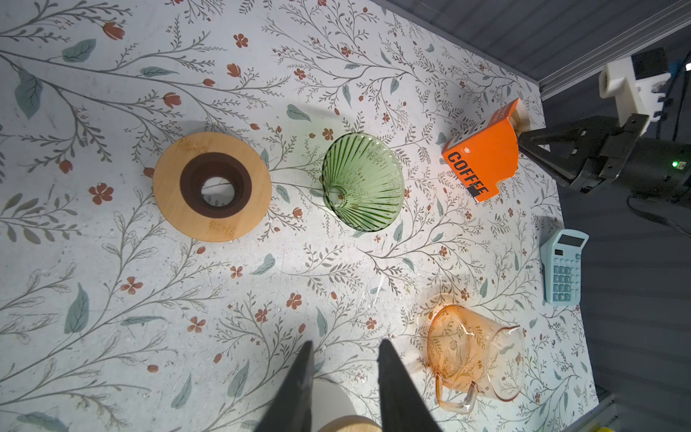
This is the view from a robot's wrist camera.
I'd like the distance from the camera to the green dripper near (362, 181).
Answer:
29.2 cm
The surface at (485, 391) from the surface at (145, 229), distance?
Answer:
38.7 cm
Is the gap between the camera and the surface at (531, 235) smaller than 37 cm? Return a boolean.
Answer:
False
